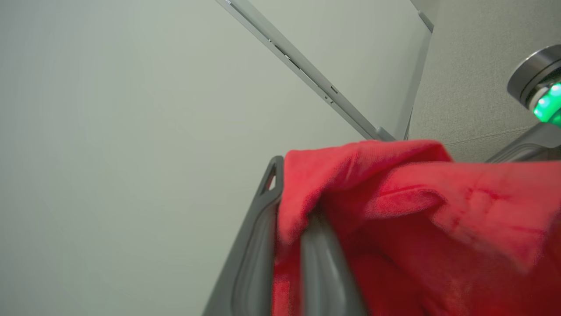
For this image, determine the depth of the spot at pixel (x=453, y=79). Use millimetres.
About 512 mm.

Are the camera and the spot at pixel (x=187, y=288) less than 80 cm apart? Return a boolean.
True

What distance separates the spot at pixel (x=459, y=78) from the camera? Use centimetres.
About 49.8 cm.

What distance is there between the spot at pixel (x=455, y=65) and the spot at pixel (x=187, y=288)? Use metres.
About 0.840 m.

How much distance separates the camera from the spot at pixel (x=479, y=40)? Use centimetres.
About 50.7 cm.

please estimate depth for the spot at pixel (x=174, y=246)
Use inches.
About 18.0 in.

